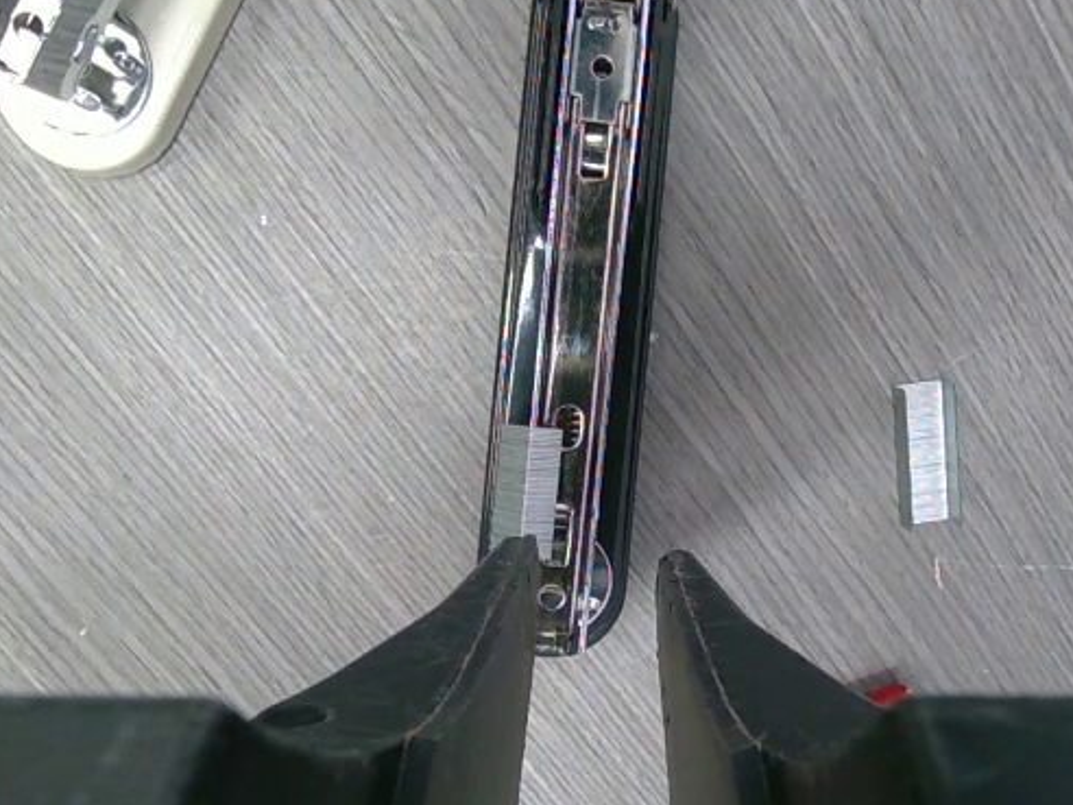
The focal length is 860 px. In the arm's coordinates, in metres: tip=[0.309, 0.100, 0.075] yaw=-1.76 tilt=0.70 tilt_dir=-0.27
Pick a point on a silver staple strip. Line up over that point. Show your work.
Silver staple strip: pixel (927, 461)
Going straight down, the gripper lands at: (585, 519)
Gap right in the image ~ 0.086 m
Gap up in the image ~ 0.007 m
Image right, in the arm's axes = (cos(yaw), sin(yaw)) = (cos(-1.76), sin(-1.76)) = (-0.188, -0.982)
Image up, in the arm's axes = (-sin(yaw), cos(yaw)) = (0.982, -0.188)
Move = gap right * image right + gap up * image up = 0.086 * (-0.188, -0.982) + 0.007 * (0.982, -0.188) = (-0.009, -0.086) m
Target = tip + move = (0.309, 0.100) + (-0.009, -0.086) = (0.300, 0.014) m
Distance to move = sqrt((-0.009)**2 + (-0.086)**2) = 0.086 m
Lined up before moving (within 0.02 m)? 0.086 >= 0.02, so no
